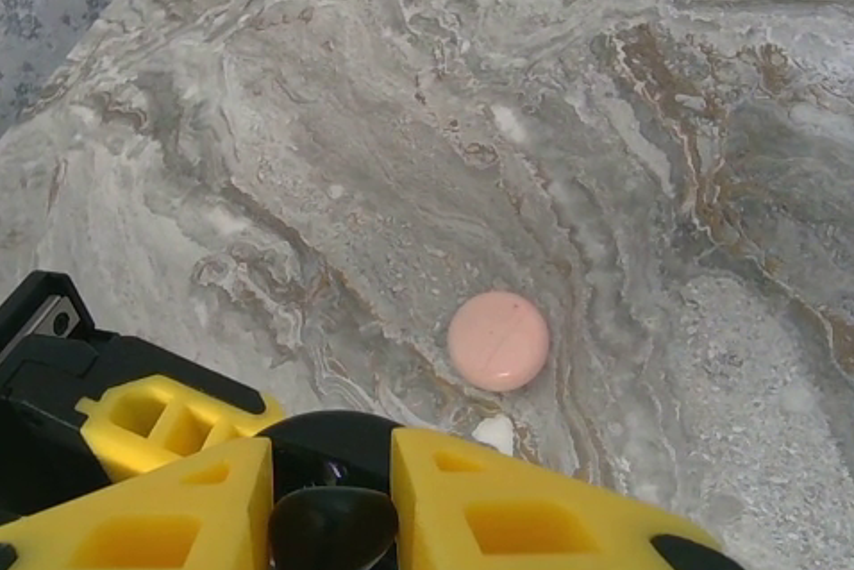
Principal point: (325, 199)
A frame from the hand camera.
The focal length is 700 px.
Query: What are the camera-frame x, y, z coordinates of the salmon-pink disc, in centimeters? The axes are x right, y down, z forward.
Result: (8.3, 6.8, 33.6)
